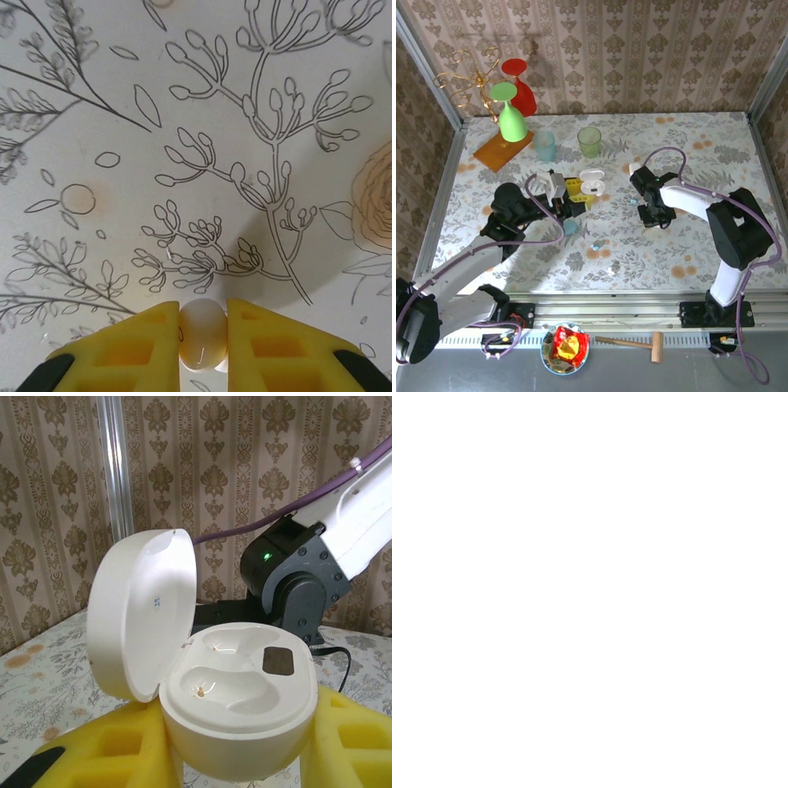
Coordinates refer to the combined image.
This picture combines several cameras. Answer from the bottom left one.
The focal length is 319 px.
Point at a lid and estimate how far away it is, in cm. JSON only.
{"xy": [139, 612], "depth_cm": 7.9}
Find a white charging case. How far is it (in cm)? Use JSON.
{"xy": [245, 693], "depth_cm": 7.6}
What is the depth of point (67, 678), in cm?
53.1
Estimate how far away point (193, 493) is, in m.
0.764
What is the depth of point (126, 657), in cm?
6.2
